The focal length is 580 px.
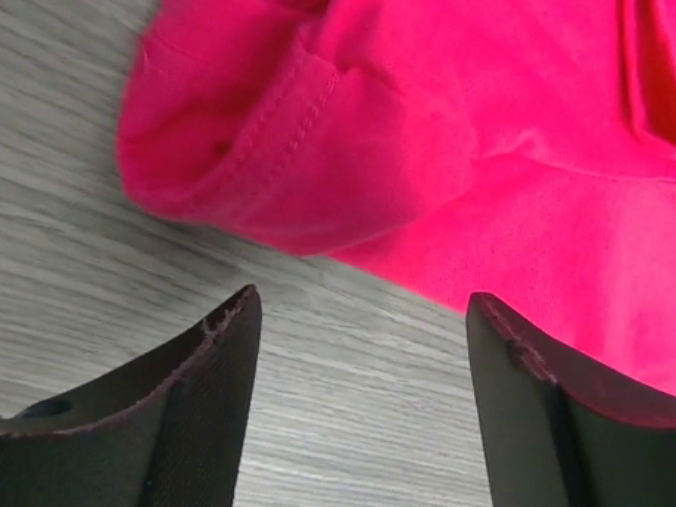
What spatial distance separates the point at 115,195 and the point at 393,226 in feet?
0.247

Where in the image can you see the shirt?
[498,72]

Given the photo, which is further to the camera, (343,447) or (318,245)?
(343,447)

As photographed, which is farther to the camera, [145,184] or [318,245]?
[318,245]

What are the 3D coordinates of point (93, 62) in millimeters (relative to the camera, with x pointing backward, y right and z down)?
(-134, -55, -43)

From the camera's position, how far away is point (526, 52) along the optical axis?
0.604 feet

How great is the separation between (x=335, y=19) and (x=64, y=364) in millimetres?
110

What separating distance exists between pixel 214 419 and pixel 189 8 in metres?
0.094

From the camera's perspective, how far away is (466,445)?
0.218 meters

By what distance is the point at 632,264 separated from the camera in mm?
229

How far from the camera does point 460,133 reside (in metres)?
0.173

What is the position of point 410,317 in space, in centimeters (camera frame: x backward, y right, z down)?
(-19.1, 2.4, 2.1)

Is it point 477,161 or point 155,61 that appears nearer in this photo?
point 155,61

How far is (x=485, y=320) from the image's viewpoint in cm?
12.5

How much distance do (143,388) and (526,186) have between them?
0.149 meters

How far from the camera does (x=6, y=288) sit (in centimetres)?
13.8

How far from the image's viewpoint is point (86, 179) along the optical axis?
0.139m

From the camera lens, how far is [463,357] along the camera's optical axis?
8.12 inches
